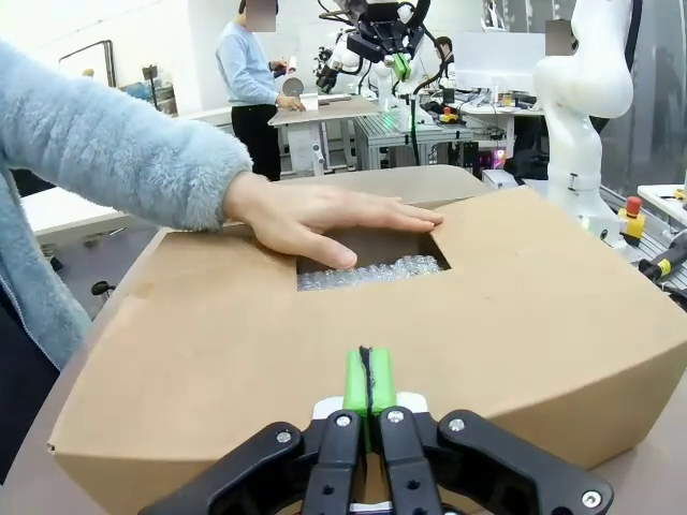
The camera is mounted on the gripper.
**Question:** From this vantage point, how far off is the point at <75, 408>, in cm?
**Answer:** 14.4 cm.

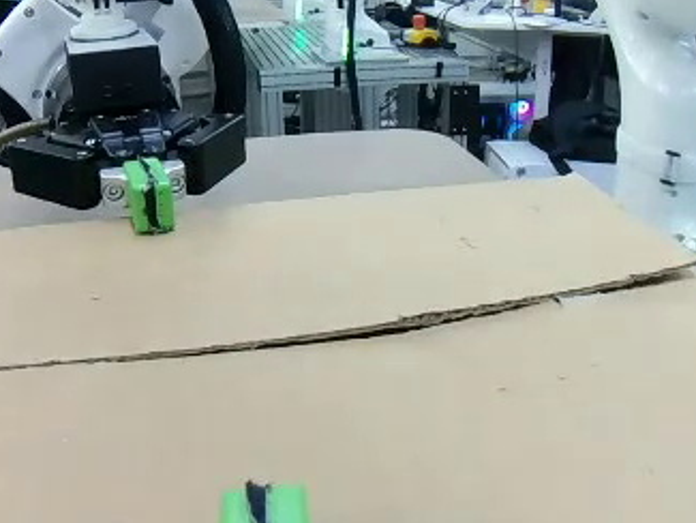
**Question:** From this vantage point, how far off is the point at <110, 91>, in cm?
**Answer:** 39.7 cm.

